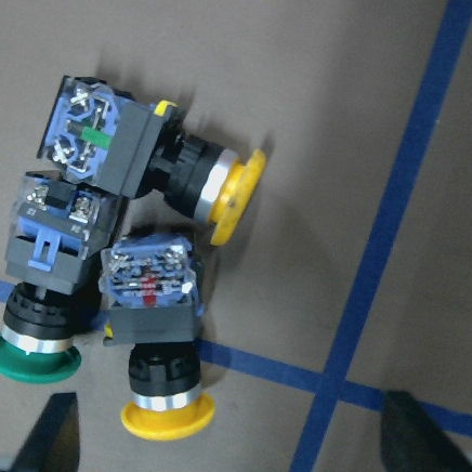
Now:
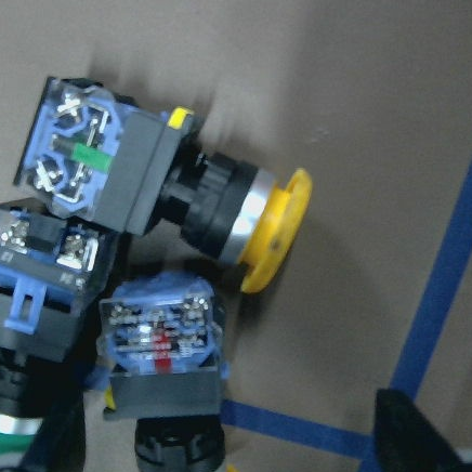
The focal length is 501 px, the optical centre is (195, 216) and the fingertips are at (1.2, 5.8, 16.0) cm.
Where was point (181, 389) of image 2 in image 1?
[163, 320]
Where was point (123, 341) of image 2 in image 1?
[119, 281]
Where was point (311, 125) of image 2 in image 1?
[272, 117]
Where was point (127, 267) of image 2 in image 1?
[126, 227]
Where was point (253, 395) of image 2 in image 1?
[226, 337]
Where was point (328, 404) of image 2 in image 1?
[287, 345]
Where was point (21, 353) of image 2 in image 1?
[41, 287]
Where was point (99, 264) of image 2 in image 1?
[100, 220]
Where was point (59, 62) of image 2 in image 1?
[72, 64]
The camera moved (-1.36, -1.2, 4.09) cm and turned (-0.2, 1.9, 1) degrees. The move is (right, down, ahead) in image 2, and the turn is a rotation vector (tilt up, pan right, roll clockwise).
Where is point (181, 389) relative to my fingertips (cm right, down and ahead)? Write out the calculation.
Match in image 1: (163, 320)
Lens distortion: small
Without the rotation = (163, 320) rotated by (0.2, -1.9, -1) degrees = (148, 319)
Shift in y = 319 − 389 = -70 px
Pixels from centre = 319 − 216 = 103 px
Depth = (focal length × move down − pixels from centre × move ahead) / shift = (501 × (-1.2) − 103 × 4.09) / (-70) = (-601.2 − 421.27) / (-70) = -1022.47 / (-70) = 14.6 cm
Right of the camera = (x − centre x) × depth / focal length = (181 − 195) × 14.6 / 501 = -0.4 cm
Down from the camera = (y − centre y) × depth / focal length = (389 − 216) × 14.6 / 501 = 5.0 cm
From the fingertips = (right, down, depth) − fingertips = (-0.4, 5.0, 14.6) − (1.2, 5.8, 16.0) = (-1.6, -0.8, -1.4) cm
Between the fingers? yes
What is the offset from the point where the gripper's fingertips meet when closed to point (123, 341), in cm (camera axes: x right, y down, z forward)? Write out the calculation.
Match in image 1: (119, 281)
Lens distortion: small
Without the rotation = (119, 281) rotated by (0.2, -1.9, -1) degrees = (103, 281)
Shift in y = 281 − 341 = -60 px
Pixels from centre = 281 − 216 = 65 px
Depth = (focal length × move down − pixels from centre × move ahead) / shift = (501 × (-1.2) − 65 × 4.09) / (-60) = (-601.2 − 265.85) / (-60) = -867.05 / (-60) = 14.5 cm
Right of the camera = (x − centre x) × depth / focal length = (123 − 195) × 14.5 / 501 = -2.1 cm
Down from the camera = (y − centre y) × depth / focal length = (341 − 216) × 14.5 / 501 = 3.6 cm
From the fingertips = (right, down, depth) − fingertips = (-2.1, 3.6, 14.5) − (1.2, 5.8, 16.0) = (-3.3, -2.2, -1.5) cm
Between the fingers? no
